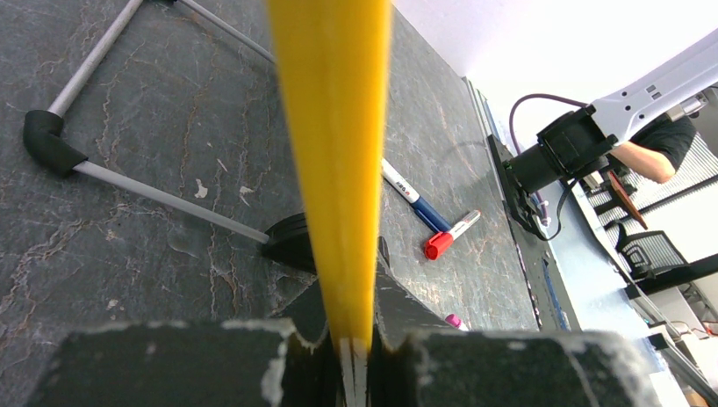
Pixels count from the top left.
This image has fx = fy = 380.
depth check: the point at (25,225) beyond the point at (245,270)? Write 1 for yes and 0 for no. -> 0
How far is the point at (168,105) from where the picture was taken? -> Looks like 0.193m.
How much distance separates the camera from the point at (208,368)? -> 0.034m.
